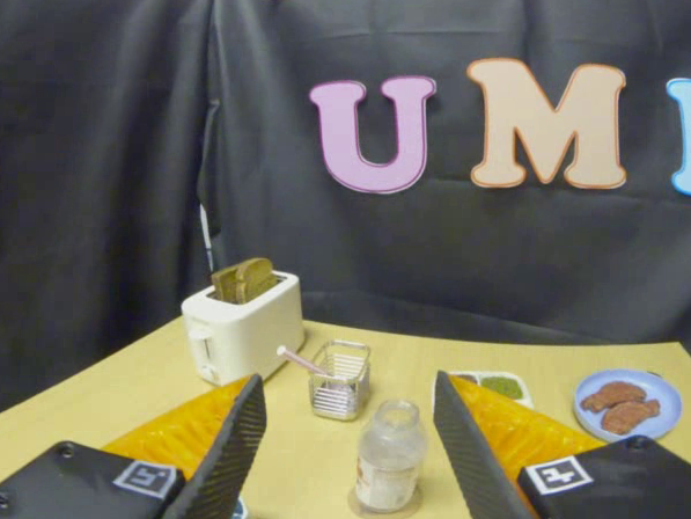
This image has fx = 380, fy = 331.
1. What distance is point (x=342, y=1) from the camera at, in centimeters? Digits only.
76.5
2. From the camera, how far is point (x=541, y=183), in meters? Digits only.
0.694
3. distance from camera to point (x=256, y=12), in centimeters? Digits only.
84.8
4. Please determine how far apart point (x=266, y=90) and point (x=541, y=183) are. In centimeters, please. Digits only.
73.6
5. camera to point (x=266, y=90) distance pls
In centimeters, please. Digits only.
90.6
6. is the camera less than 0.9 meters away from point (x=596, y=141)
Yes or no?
Yes.
